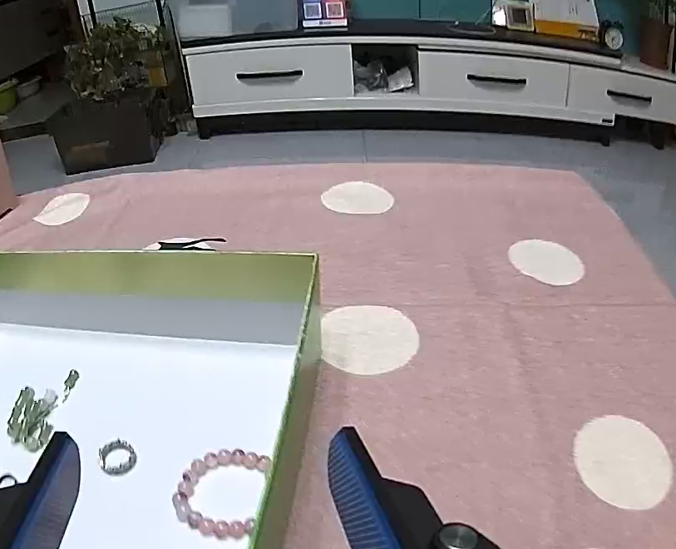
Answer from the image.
What's the depth to pixel 77,380 in centimeters? Return JSON.
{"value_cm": 30.4}
What's the depth to the television cabinet at 423,77 in centimeters? Return JSON.
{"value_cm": 174.1}
What's the depth to pixel 562,229 in centimeters? Return JSON.
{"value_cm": 46.9}
What's the depth to pixel 68,208 in centimeters? Return JSON.
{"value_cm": 51.3}
What's the depth to pixel 265,96 in centimeters? Return JSON.
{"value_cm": 177.8}
What's the depth to pixel 496,176 in centimeters? Return JSON.
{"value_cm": 54.5}
Which is the far one, pixel 434,38 or pixel 479,503? Return JSON.
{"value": "pixel 434,38"}
